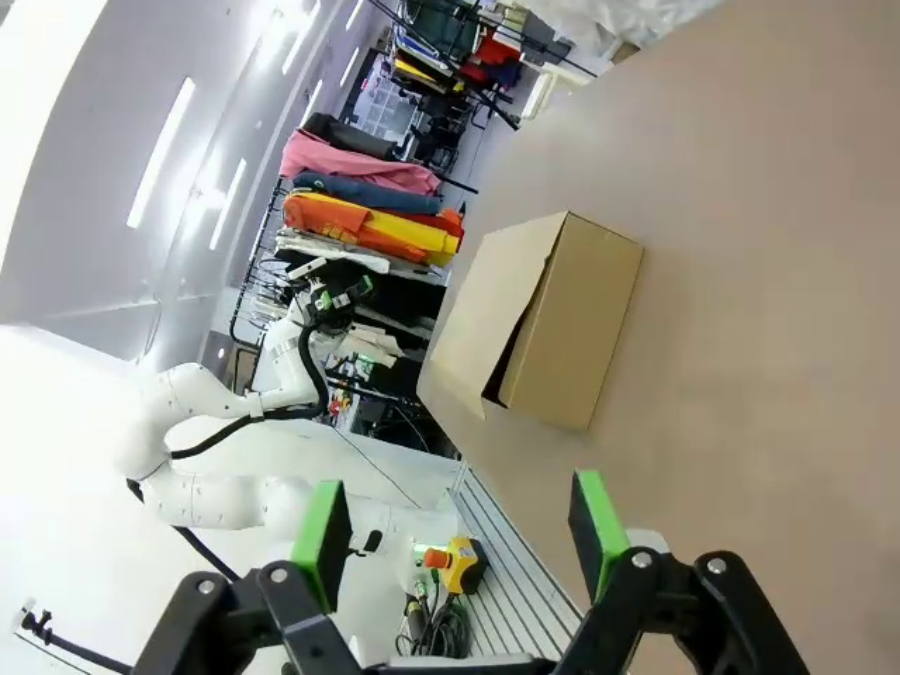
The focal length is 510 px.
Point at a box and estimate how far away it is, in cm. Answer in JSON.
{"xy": [526, 343], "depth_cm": 43.6}
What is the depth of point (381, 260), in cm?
206.1
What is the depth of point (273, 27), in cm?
404.6
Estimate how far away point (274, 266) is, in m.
2.243
